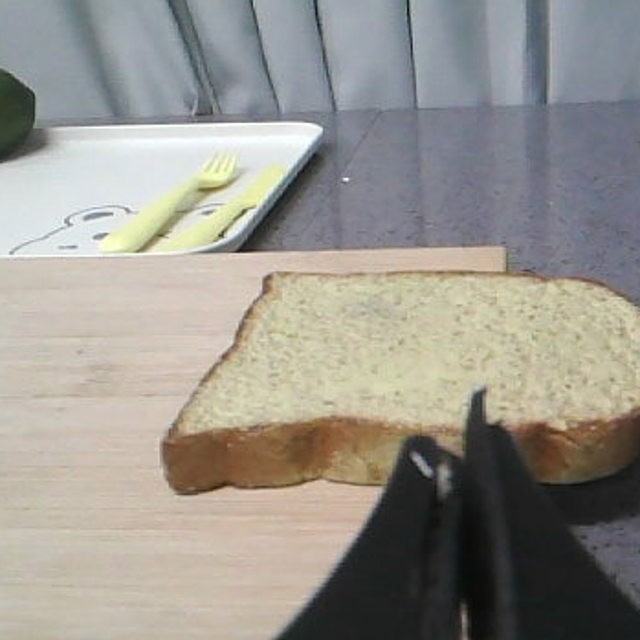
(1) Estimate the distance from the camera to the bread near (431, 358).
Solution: approx. 280 mm
